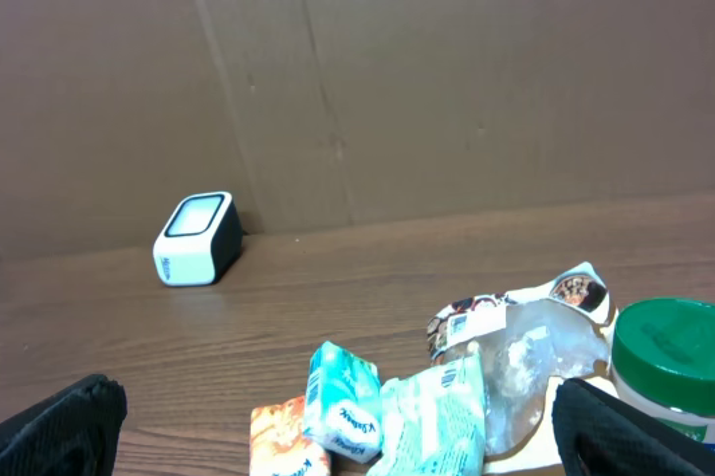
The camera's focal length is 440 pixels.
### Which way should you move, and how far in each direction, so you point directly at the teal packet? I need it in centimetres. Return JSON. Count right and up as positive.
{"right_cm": -0.2, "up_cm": -14.8}

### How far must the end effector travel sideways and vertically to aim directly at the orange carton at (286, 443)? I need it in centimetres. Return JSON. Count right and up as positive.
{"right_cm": -4.0, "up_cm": -16.9}

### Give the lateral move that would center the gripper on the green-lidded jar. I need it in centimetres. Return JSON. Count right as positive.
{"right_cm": 16.4}

